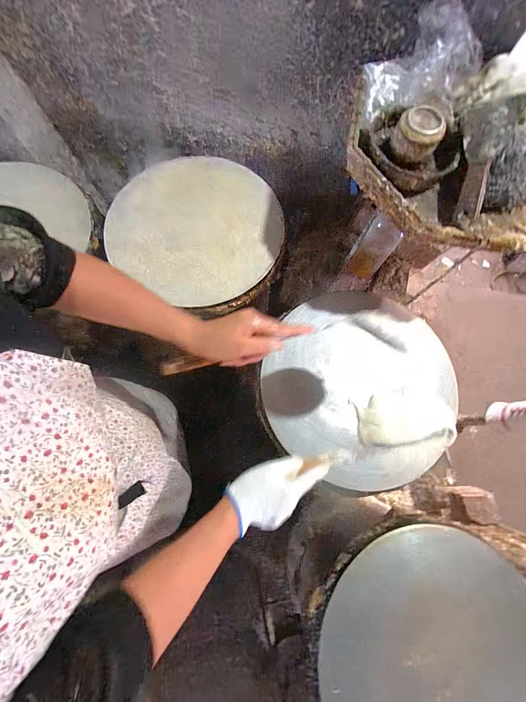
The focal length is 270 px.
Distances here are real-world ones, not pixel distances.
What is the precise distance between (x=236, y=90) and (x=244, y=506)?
2.773 feet

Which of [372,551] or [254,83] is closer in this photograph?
[372,551]

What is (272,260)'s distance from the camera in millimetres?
586

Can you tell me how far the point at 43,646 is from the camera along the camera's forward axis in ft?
0.70

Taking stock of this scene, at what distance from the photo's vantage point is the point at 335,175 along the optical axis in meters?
0.72

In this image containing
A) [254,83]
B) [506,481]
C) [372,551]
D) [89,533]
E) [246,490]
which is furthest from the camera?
[506,481]

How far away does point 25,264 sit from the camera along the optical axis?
0.29m

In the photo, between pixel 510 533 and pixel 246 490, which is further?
pixel 510 533

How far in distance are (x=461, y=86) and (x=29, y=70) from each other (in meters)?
0.94

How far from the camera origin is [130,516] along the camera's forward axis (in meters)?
0.47

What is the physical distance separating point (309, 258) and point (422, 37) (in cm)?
47.4

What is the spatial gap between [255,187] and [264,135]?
196 mm

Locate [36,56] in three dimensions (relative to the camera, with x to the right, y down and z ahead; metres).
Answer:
(-0.517, -0.672, 0.614)

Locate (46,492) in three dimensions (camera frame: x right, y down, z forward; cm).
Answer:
(-18.7, 12.2, 23.2)

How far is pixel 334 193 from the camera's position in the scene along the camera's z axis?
0.75 metres

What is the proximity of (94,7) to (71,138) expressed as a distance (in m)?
0.35

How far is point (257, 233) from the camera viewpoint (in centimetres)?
59.0

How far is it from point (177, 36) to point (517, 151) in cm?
65.5

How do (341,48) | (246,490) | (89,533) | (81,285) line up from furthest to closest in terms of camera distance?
1. (341,48)
2. (246,490)
3. (81,285)
4. (89,533)

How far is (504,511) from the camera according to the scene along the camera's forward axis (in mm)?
1184

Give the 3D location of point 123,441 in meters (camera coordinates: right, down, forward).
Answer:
(-0.224, 0.146, 0.431)

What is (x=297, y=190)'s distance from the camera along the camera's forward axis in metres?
0.78

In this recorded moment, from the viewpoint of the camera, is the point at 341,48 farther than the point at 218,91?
No
